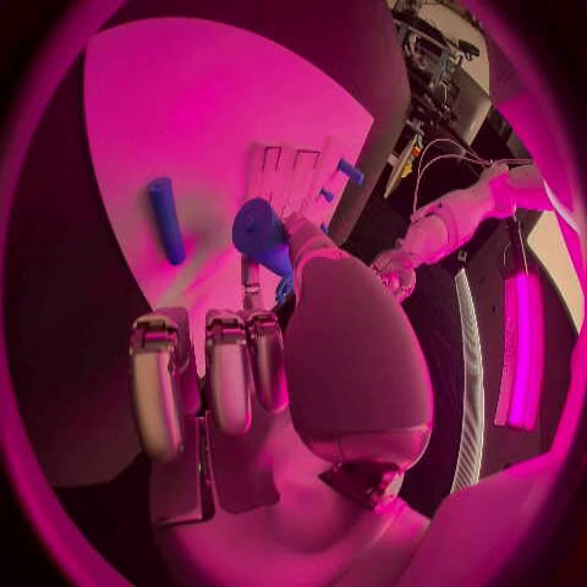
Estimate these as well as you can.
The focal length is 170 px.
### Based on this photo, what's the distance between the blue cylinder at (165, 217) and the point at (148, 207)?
0.018 metres

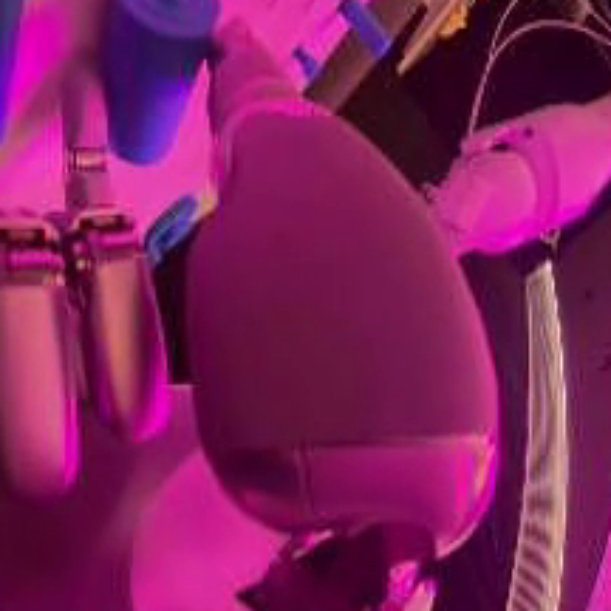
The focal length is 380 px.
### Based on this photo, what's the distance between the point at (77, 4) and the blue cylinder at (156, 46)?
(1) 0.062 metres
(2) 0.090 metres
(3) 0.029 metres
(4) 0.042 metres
3

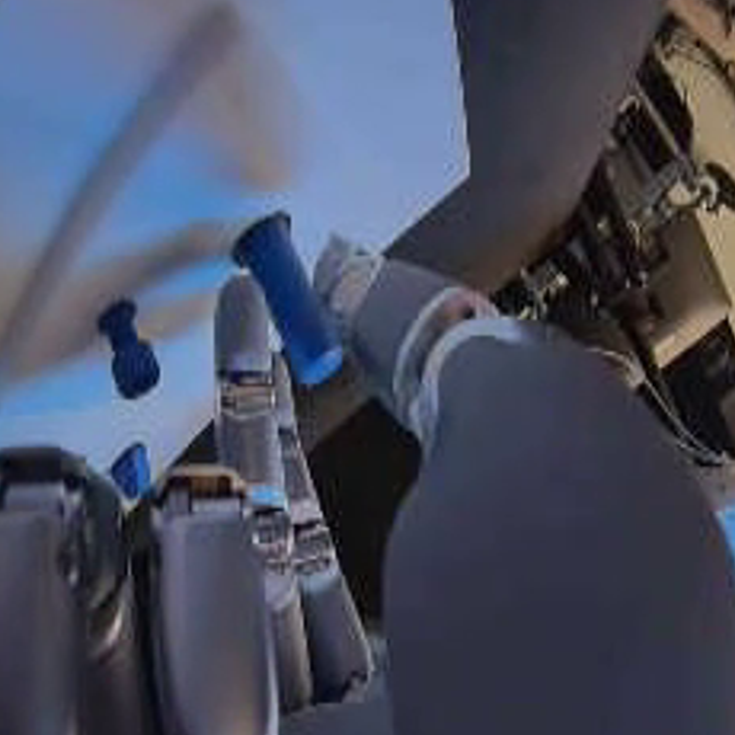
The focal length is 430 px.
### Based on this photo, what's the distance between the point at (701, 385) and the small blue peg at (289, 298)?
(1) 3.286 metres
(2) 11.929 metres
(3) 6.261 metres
1

